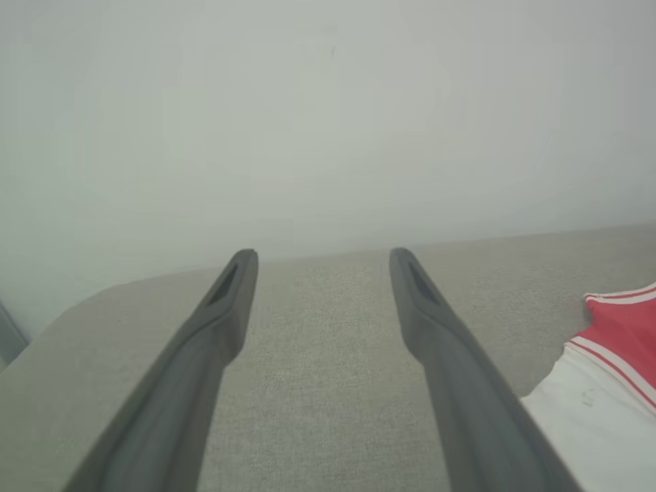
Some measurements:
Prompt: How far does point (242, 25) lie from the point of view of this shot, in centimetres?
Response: ~45.9cm

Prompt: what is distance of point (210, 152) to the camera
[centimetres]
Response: ~53.9cm

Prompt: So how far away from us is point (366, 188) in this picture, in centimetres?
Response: ~57.3cm

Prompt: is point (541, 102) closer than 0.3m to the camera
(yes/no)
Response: No

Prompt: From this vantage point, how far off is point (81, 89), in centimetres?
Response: ~49.1cm

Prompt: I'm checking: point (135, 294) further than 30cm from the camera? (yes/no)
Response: Yes

